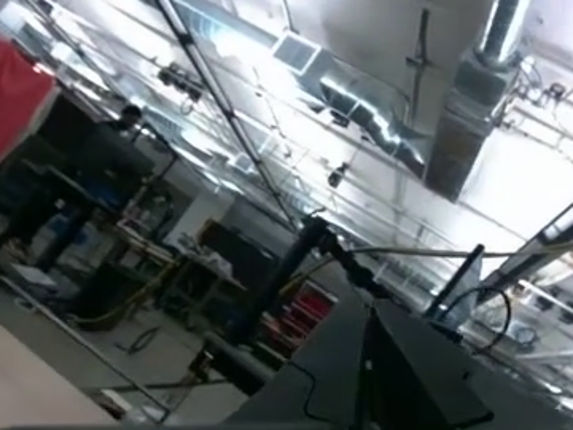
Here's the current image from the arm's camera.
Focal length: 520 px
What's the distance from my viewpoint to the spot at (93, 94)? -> 5.41 m
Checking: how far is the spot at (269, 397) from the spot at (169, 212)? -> 5.20 m
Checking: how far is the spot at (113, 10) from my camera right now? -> 5.26 m
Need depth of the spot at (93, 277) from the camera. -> 4.51 m
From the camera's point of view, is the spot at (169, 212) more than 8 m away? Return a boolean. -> false
